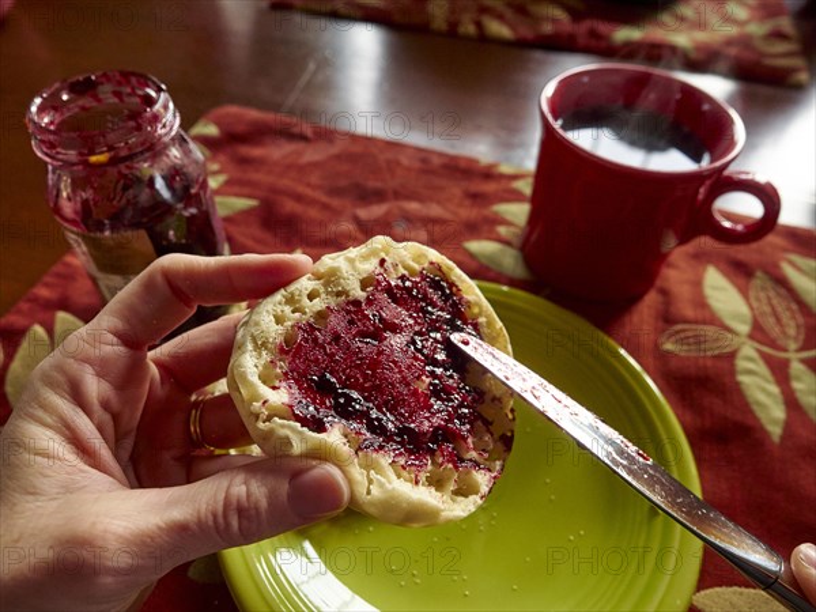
Q: How far apart are the english muffin at (380,381) and the red ceramic mug at (633,180) in real space, point to point, in cm? Number only.
A: 12.9
Q: For this image, determine the depth of the english muffin at (380,381). Report lengths in cm. Number only.
A: 29.3
Q: Tell me the distance between the camera and pixel (423,348). Report lengths in cm. Number only.
A: 30.6
